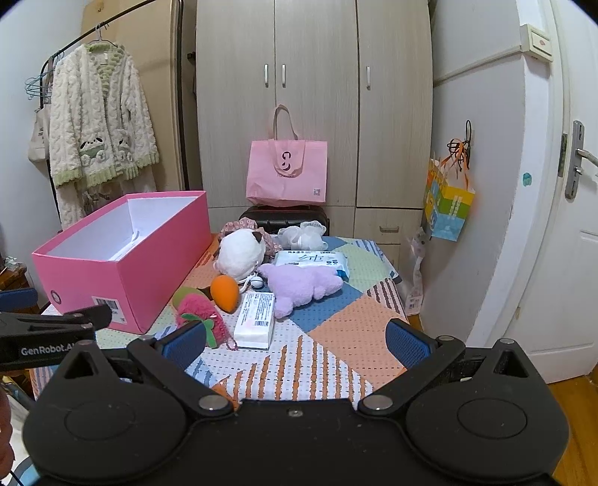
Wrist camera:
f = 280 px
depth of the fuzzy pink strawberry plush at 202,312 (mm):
297
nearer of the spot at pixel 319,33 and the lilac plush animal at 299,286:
lilac plush animal at 299,286
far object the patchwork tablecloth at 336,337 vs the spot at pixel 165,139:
spot at pixel 165,139
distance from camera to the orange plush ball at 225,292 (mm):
367
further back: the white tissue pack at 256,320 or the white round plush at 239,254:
white round plush
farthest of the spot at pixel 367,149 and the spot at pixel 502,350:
spot at pixel 367,149
